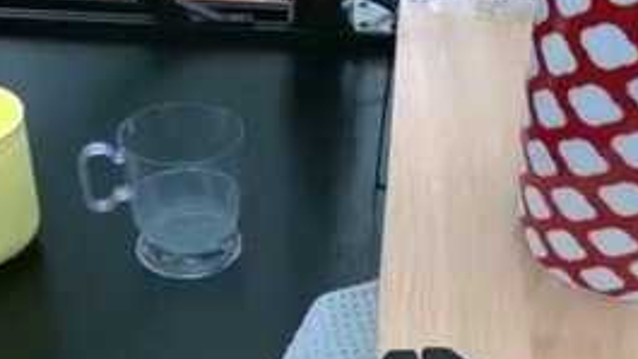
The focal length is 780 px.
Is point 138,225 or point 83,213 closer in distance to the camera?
point 138,225

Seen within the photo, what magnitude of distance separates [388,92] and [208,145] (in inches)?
9.71

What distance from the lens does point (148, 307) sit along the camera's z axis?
0.456 metres

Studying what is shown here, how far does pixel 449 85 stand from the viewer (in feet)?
1.270

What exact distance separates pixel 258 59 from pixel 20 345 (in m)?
0.397

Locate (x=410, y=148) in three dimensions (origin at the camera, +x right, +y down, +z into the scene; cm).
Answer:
(4.0, -1.3, 33.8)

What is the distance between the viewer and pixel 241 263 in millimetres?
494

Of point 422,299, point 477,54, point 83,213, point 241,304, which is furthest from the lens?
point 83,213

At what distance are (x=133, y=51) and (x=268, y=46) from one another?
12.8cm

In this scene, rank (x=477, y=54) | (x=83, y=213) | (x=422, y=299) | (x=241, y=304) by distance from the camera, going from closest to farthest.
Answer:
(x=422, y=299)
(x=477, y=54)
(x=241, y=304)
(x=83, y=213)

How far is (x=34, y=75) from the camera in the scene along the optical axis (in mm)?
704

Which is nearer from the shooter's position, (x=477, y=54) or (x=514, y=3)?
(x=477, y=54)

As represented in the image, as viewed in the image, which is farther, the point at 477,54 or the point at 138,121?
the point at 138,121

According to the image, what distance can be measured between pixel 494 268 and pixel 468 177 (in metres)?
0.059

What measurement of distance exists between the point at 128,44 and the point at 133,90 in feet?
0.314

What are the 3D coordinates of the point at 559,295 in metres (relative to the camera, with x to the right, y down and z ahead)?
(0.082, 0.039, 0.258)

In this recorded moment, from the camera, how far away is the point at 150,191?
45.7 centimetres

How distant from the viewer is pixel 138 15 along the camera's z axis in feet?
2.569

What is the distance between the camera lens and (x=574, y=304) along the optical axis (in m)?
0.254

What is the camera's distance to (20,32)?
30.77 inches

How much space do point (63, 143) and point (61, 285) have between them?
0.566ft

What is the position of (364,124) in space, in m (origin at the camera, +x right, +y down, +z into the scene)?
(0.038, -0.045, 0.647)

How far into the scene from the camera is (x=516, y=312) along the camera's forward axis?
0.824 feet
